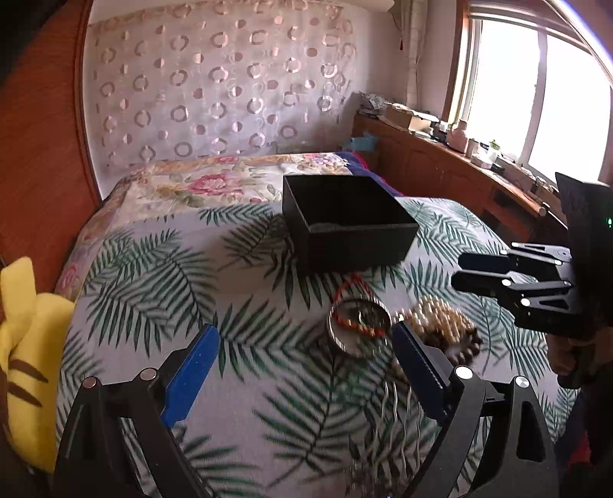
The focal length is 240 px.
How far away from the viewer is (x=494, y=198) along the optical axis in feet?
3.191

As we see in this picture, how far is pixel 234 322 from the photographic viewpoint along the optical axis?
192 mm

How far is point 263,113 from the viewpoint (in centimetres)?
170.0

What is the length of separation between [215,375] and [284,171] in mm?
1161

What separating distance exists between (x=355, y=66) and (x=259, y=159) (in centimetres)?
143.1

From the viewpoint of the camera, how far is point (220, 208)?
1.058 ft

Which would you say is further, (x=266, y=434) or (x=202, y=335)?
(x=266, y=434)

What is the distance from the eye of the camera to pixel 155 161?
62.53 inches

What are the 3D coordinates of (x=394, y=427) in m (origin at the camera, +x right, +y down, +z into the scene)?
(0.065, 0.124, 0.134)

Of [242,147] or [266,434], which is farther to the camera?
[242,147]

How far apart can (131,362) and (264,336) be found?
0.122 metres

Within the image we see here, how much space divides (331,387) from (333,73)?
2.264 m

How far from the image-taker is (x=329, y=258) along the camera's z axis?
230mm

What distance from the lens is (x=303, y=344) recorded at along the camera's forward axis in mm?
185

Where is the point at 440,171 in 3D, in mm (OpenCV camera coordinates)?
(884, -589, 1290)

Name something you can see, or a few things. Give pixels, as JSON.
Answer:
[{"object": "black box", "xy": [347, 220]}]

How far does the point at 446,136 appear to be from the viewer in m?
1.410
